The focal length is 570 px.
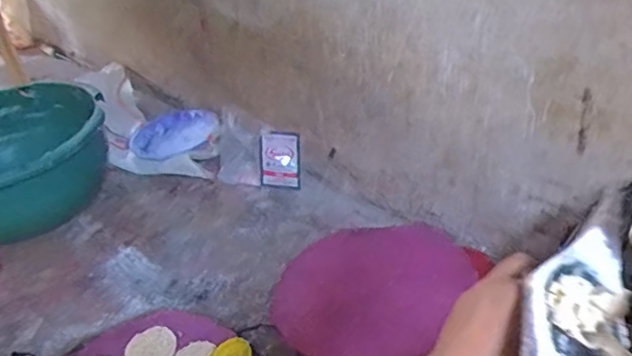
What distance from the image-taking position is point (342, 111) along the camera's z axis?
45.77 inches

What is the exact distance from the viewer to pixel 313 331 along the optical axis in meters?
0.929

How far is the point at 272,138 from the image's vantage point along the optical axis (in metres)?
1.262

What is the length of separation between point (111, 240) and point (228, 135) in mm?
368

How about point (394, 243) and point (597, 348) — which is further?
point (394, 243)

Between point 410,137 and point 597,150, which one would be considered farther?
point 410,137

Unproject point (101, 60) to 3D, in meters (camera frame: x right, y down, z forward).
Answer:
(-0.772, -0.421, 2.115)

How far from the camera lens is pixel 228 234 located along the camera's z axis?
3.860 ft

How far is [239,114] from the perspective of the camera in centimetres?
138.9

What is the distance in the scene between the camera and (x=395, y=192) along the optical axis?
113.1 centimetres

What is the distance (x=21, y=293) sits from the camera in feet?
3.536

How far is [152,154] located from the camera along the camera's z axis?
4.916 feet

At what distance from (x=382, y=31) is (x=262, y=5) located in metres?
0.320

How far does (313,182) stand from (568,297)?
97.5cm

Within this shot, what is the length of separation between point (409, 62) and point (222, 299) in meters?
0.526

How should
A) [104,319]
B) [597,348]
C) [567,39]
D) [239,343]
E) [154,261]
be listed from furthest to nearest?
[154,261], [104,319], [239,343], [567,39], [597,348]

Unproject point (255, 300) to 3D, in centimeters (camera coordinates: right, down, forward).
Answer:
(-10.7, 21.5, 101.1)

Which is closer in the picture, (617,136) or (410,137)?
(617,136)

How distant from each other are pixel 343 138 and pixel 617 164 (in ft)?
1.829

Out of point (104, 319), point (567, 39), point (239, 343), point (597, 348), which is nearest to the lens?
point (597, 348)

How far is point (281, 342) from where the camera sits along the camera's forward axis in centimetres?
91.5

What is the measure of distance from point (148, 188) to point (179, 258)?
0.927 feet

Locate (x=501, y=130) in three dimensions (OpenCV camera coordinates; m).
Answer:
(0.292, -0.075, 0.893)
